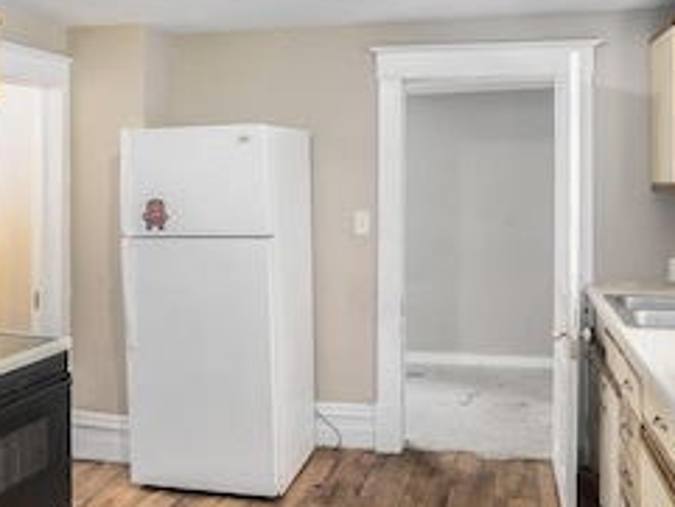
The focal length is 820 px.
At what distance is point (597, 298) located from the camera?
3.43 metres

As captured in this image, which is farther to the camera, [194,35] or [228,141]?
[194,35]

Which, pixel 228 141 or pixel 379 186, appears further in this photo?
pixel 379 186

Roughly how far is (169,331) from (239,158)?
847mm

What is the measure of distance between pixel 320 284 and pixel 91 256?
1.20 m

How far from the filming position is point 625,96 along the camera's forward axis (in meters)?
4.01

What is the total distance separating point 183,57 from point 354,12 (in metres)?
1.05

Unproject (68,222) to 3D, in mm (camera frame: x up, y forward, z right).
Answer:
(168, 4141, -1384)

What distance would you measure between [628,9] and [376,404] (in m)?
2.32

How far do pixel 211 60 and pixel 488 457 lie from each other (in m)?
2.53

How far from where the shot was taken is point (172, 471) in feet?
12.4

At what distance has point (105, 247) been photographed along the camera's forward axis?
4164 millimetres

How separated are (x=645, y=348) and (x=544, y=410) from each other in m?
2.82

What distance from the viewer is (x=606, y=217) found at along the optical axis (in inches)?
160

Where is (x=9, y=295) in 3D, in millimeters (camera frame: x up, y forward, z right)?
(-206, 4209, -1705)

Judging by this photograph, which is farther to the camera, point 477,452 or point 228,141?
point 477,452

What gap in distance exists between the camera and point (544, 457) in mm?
4339

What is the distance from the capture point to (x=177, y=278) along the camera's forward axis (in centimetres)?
366

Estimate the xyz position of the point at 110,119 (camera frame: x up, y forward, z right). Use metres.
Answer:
(0.70, 4.09, -1.17)

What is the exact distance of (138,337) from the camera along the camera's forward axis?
12.3ft
